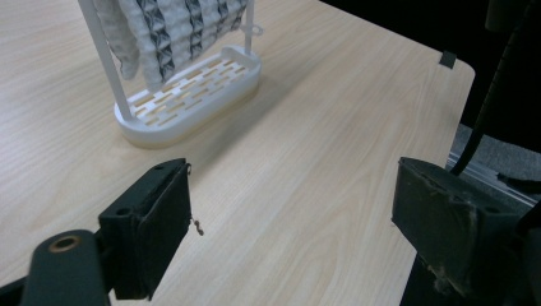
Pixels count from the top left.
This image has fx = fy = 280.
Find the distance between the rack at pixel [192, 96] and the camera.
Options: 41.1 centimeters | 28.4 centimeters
28.4 centimeters
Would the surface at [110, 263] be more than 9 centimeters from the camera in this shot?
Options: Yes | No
No
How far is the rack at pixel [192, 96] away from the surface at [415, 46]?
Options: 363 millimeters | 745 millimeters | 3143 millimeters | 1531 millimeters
363 millimeters
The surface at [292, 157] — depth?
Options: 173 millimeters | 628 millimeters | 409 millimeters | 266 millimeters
266 millimeters
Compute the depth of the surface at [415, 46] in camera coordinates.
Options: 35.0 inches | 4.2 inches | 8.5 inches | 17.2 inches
17.2 inches
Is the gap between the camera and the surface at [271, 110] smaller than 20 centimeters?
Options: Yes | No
No
